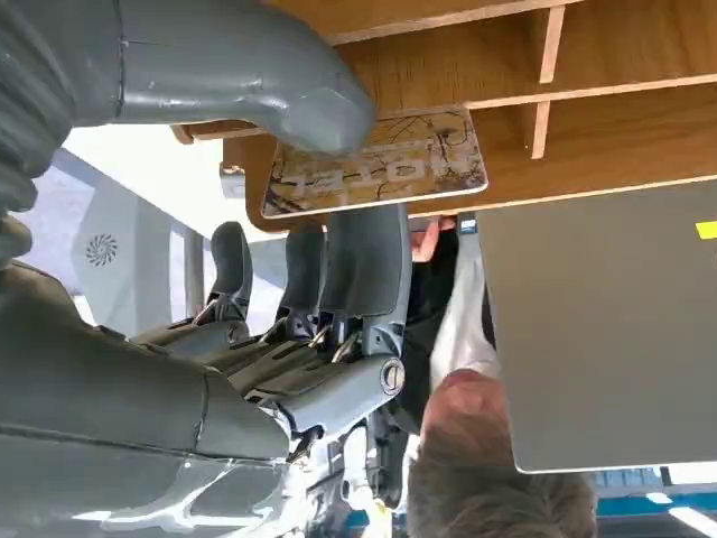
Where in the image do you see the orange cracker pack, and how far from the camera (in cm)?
I can't answer that: there isn't an orange cracker pack in the photo.
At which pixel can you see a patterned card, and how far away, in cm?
(374, 163), 13 centimetres
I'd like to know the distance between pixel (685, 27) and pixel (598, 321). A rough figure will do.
Somewhere around 22 centimetres.
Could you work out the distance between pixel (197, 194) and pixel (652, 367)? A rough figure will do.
41 centimetres or so.
